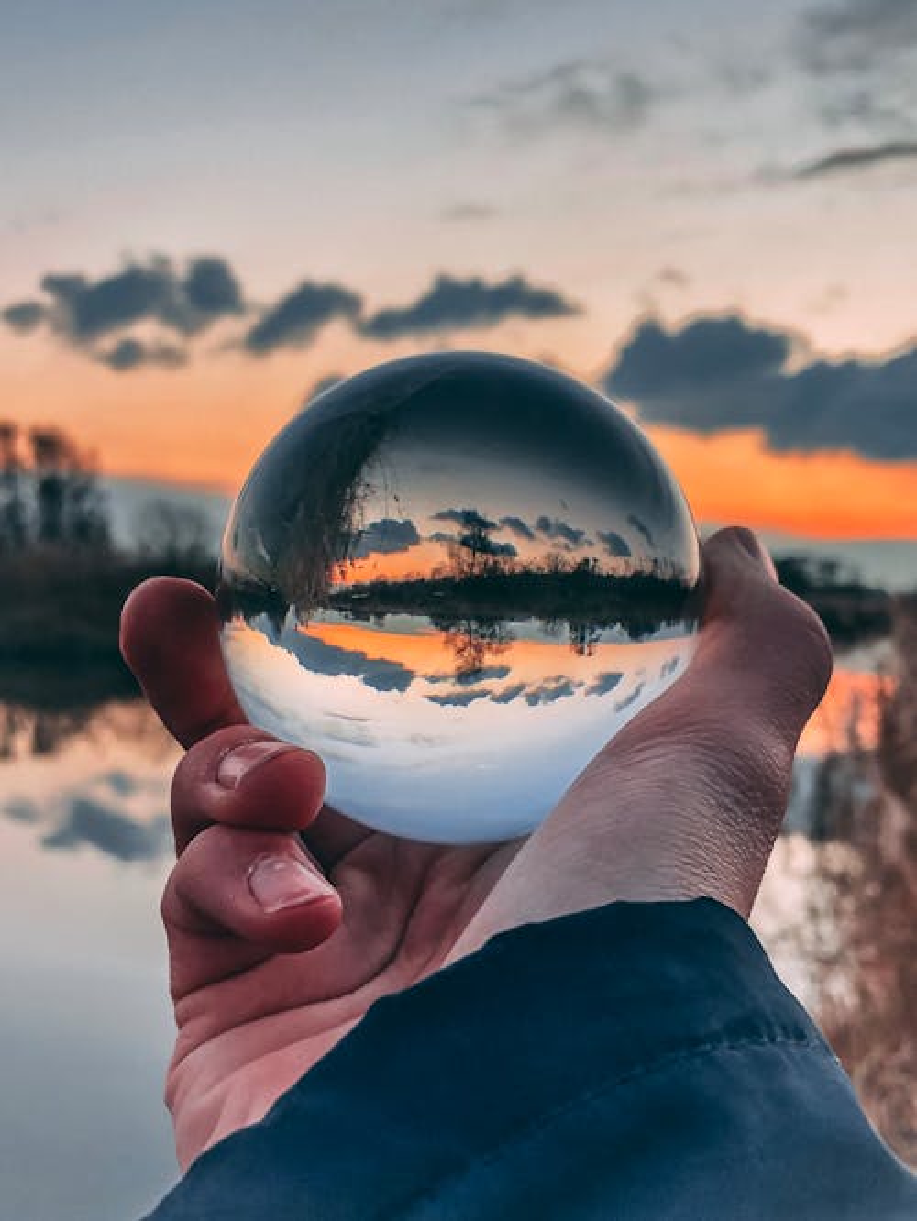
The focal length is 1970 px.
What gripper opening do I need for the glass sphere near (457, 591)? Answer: 8 centimetres.
